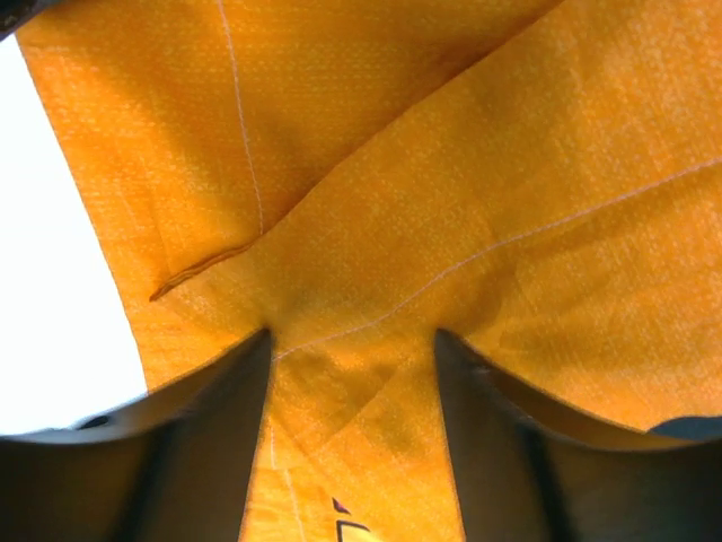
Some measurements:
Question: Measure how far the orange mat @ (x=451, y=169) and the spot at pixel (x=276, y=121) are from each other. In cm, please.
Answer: 4.7cm.

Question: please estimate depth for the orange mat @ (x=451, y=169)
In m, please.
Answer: 0.114m.

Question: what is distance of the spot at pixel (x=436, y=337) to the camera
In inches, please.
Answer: 5.3in.

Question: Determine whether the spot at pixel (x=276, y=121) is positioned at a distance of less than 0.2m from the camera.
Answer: Yes.

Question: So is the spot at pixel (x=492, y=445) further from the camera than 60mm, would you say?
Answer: Yes.

